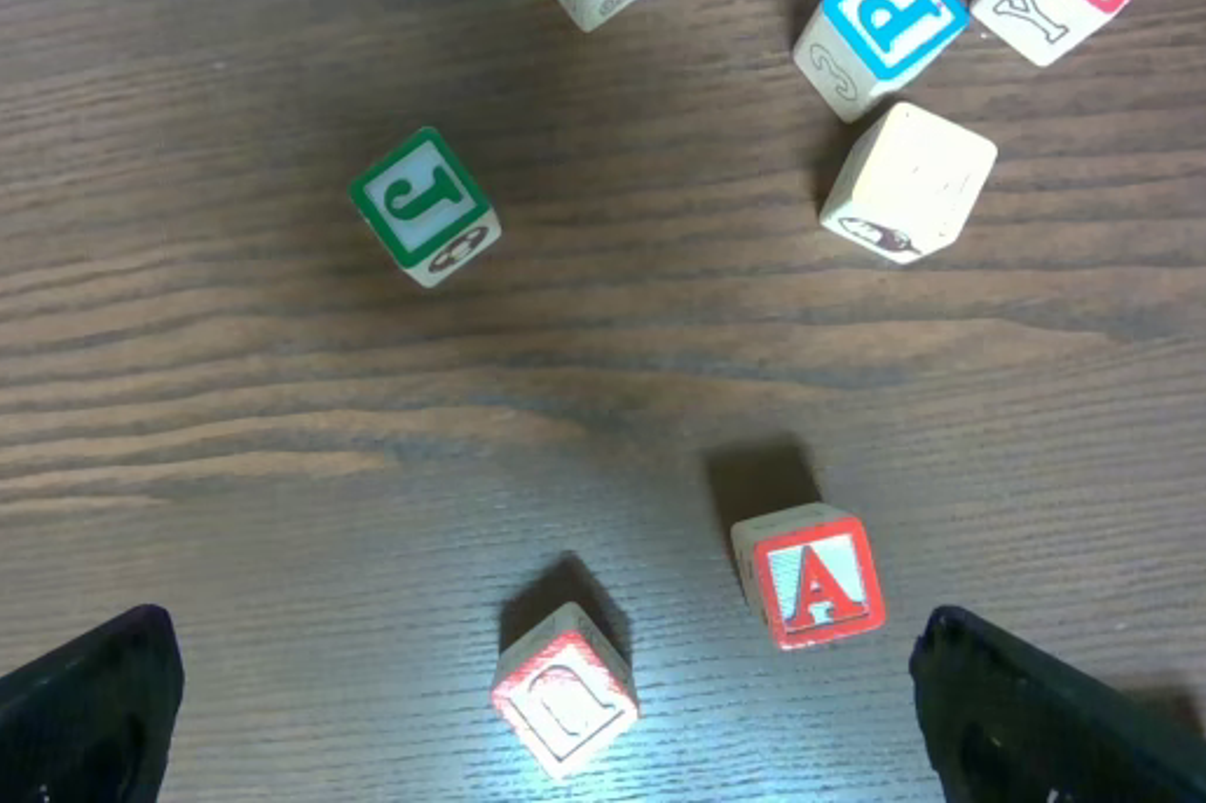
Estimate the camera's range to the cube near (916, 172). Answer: 20.0 cm
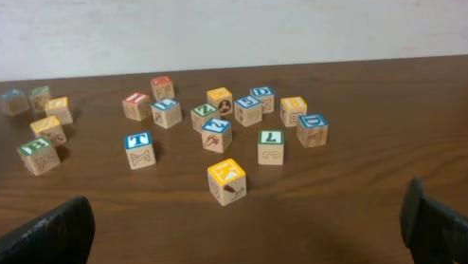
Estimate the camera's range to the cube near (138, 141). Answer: 36.0 cm
